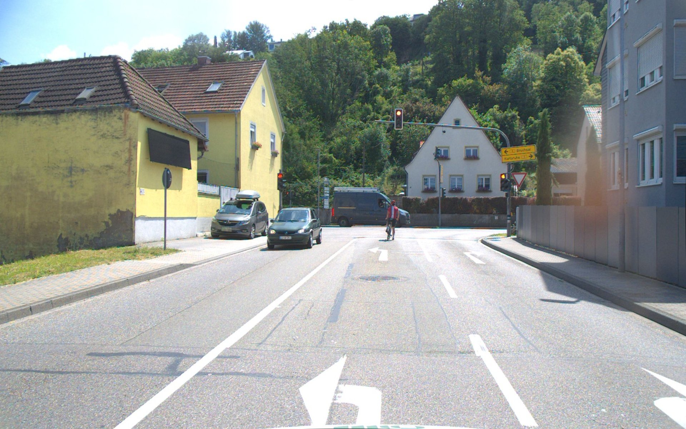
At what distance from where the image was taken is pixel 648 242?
40.5ft

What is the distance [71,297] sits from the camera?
30.0 ft

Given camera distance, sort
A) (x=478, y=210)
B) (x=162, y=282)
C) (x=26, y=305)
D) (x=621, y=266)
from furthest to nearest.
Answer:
(x=478, y=210) → (x=621, y=266) → (x=162, y=282) → (x=26, y=305)

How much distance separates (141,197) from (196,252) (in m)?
3.66

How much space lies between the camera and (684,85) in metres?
15.3

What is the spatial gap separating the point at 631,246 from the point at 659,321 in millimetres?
5226

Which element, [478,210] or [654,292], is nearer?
[654,292]

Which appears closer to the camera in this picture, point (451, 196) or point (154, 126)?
point (154, 126)

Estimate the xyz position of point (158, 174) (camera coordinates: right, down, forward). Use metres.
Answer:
(-7.07, -1.30, 21.49)

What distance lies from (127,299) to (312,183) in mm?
46526

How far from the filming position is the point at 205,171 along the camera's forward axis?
3112 cm

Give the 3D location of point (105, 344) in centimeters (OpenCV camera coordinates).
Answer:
(-273, 143, 649)

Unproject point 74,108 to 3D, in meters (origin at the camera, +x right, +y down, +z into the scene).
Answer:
(-10.10, -3.58, 21.23)

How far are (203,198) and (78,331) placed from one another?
1896 centimetres

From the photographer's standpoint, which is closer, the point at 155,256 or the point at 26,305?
the point at 26,305

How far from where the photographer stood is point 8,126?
2188 centimetres

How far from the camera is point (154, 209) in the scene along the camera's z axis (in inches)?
834

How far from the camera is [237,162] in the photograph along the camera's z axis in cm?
3076

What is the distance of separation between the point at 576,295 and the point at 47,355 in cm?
864

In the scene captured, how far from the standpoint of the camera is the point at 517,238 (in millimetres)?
26062

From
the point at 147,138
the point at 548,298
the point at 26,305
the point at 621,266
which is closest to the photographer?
the point at 26,305

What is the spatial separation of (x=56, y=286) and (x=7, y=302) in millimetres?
1565

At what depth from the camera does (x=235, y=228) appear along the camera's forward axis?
80.4ft
